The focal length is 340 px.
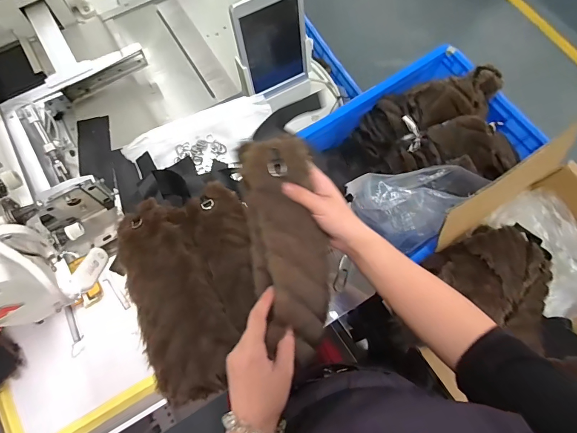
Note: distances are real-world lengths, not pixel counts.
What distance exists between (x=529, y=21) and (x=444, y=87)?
5.456ft

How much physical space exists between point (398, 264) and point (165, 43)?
2.087ft

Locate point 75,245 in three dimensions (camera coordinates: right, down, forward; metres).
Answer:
(-0.338, 0.046, 0.519)

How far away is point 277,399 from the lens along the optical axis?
35.7 cm

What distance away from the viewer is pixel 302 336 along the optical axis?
1.342 feet

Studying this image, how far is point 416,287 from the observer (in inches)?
16.57

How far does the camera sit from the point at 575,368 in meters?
0.617

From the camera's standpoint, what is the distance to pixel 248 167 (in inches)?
15.35

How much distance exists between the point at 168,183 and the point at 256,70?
26.38 inches

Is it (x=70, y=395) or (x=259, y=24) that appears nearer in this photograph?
(x=70, y=395)

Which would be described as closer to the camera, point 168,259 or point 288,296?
point 288,296

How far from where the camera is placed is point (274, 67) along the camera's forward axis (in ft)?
3.538

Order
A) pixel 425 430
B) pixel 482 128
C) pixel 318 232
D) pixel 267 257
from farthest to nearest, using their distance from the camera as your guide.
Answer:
pixel 482 128
pixel 318 232
pixel 267 257
pixel 425 430

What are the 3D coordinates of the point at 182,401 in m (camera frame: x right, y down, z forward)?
(-0.140, 0.242, 0.440)

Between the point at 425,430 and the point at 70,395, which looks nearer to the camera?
the point at 425,430

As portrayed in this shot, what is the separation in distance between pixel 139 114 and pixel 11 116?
7.87 inches

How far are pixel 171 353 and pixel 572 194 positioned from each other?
0.872 meters

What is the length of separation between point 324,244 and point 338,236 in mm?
20

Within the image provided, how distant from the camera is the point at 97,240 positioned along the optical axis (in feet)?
1.747

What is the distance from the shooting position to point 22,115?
50.8 cm

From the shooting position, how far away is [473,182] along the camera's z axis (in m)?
0.692

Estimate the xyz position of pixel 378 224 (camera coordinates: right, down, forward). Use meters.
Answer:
(0.185, 0.017, 0.724)

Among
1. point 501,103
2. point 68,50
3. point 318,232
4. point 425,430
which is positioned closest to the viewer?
point 425,430
